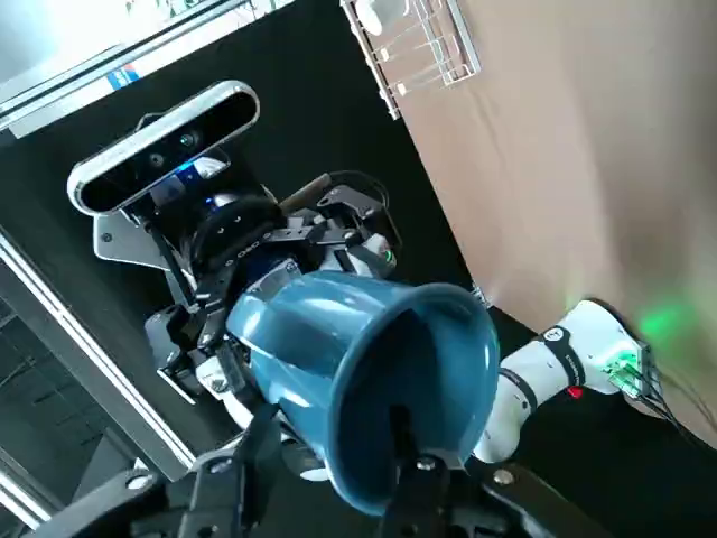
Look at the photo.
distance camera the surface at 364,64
Looking through the camera, the surface at 364,64 is about 1294 millimetres away.
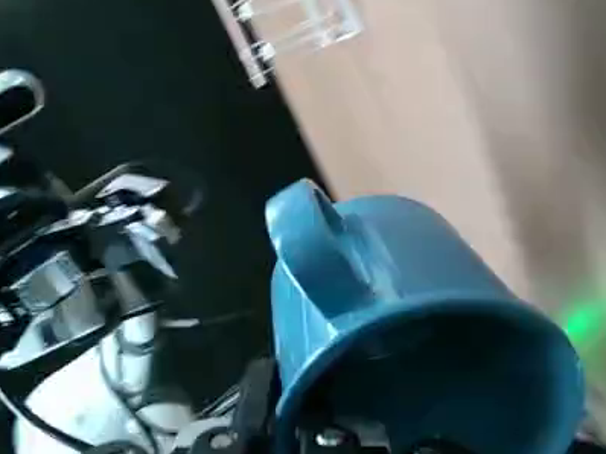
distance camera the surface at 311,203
Looking through the camera, the surface at 311,203 is about 145 millimetres away.
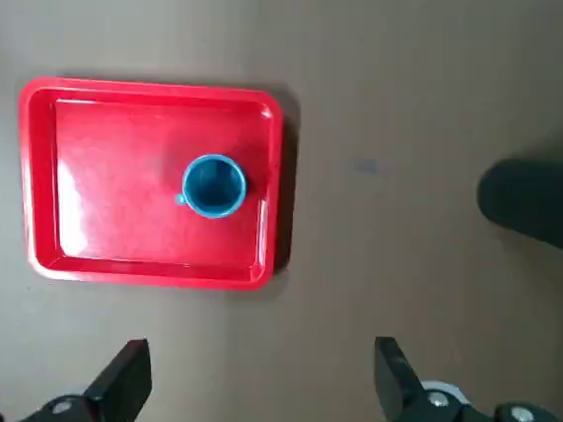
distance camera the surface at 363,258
Looking through the camera, the surface at 363,258 is about 543 millimetres away.
